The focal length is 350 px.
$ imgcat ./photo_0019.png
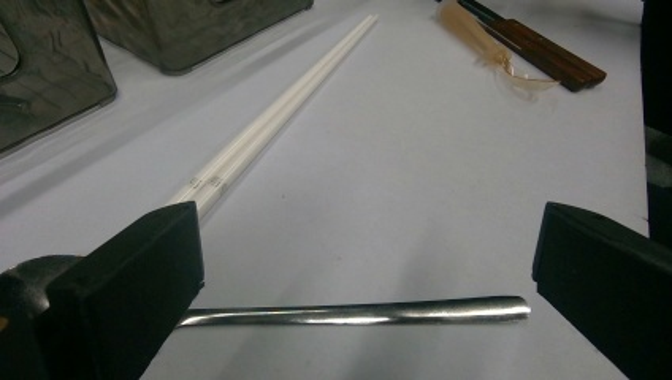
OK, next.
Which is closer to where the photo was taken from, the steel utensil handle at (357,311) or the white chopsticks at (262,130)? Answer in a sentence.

The steel utensil handle is nearer.

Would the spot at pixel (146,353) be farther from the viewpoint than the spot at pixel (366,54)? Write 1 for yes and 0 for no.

0

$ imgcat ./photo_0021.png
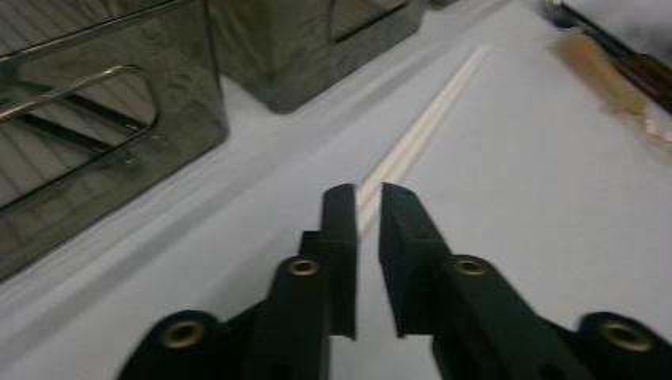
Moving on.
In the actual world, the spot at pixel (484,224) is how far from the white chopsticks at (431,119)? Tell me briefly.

Straight line: 7.4 centimetres.

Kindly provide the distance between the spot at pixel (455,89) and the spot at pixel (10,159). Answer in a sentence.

My estimate is 25.0 centimetres.

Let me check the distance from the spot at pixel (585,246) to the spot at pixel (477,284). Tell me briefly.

About 14.8 centimetres apart.

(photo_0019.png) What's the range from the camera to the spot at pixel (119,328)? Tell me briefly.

Roughly 6.0 centimetres from the viewpoint.

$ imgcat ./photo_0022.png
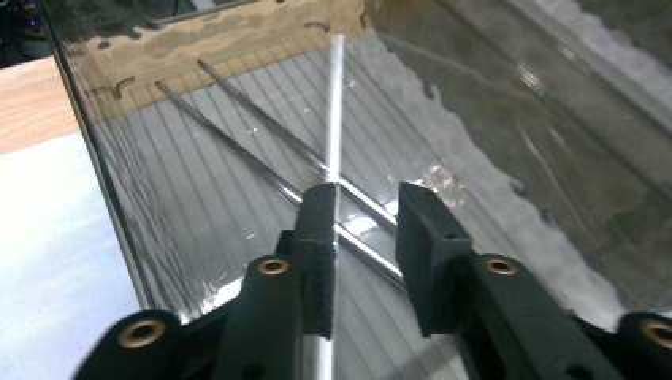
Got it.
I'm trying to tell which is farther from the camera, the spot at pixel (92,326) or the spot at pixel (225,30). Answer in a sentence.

My answer is the spot at pixel (225,30).

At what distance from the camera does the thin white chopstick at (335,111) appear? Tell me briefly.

Close to 21.8 centimetres.

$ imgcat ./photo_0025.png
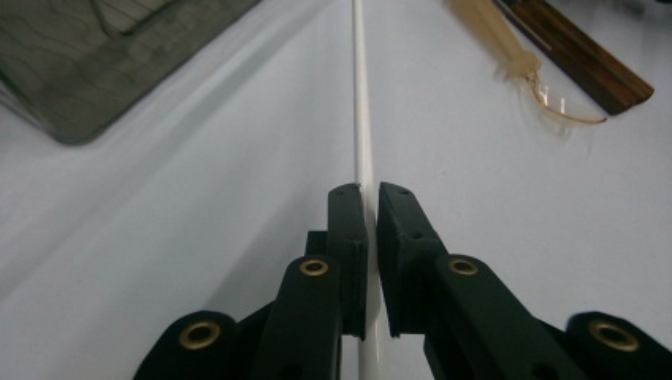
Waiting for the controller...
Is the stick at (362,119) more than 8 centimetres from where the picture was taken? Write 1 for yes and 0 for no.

1

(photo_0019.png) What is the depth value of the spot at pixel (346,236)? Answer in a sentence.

I'd say 15.5 centimetres.

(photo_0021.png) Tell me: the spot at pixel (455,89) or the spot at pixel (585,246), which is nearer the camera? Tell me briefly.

The spot at pixel (585,246), it seems.

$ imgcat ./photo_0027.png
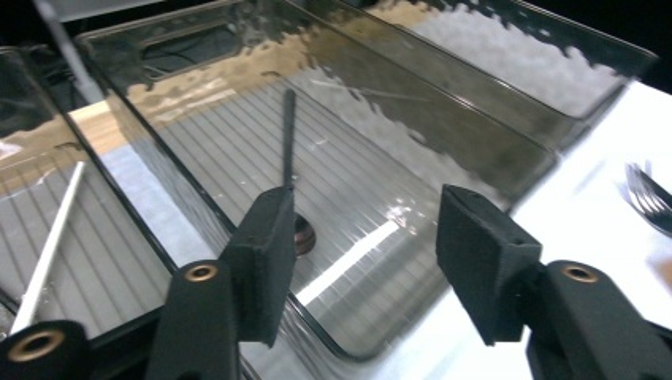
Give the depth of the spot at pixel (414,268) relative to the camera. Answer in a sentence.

That's 21.6 centimetres.

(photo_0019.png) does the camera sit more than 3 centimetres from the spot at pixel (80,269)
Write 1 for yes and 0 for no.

1

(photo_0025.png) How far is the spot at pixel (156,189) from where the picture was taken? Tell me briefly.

About 14.0 centimetres from the camera.

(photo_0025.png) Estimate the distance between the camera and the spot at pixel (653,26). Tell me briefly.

Maybe 26.4 centimetres.

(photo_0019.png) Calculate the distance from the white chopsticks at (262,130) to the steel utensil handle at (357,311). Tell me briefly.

Roughly 10.9 centimetres.

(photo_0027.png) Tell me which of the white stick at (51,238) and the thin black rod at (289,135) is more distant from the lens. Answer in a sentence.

The thin black rod is farther.

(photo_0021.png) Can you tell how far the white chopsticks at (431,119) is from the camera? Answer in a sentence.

The camera is 21.3 centimetres from the white chopsticks at (431,119).

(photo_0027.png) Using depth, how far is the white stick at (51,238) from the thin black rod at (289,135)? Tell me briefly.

Estimated: 17.1 centimetres.

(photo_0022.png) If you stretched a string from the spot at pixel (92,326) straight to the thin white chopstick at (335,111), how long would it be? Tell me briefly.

Best guess: 16.8 centimetres.

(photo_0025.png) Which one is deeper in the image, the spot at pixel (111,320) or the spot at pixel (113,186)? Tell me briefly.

Looks like the spot at pixel (113,186).

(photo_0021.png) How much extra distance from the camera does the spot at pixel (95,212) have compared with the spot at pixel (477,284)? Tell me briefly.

Approximately 8.1 centimetres.

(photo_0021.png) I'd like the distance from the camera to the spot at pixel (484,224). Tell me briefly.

17.4 centimetres from the camera.

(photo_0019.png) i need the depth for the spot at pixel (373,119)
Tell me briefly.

Looks like 20.9 centimetres.

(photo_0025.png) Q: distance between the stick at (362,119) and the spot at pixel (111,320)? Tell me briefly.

Roughly 12.4 centimetres.

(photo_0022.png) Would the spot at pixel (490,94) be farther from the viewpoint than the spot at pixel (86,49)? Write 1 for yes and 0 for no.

1

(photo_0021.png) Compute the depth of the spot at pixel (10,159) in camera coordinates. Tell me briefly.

Approximately 16.0 centimetres.

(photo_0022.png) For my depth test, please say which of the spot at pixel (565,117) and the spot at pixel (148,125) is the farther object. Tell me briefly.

Looks like the spot at pixel (565,117).

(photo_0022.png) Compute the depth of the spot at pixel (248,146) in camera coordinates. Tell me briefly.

20.1 centimetres.

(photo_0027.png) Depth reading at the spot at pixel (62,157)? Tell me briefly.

Somewhere near 25.0 centimetres.

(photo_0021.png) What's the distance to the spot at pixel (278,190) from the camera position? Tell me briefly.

Roughly 17.1 centimetres.

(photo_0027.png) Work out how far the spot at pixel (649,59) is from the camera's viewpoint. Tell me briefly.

Depth: 27.4 centimetres.

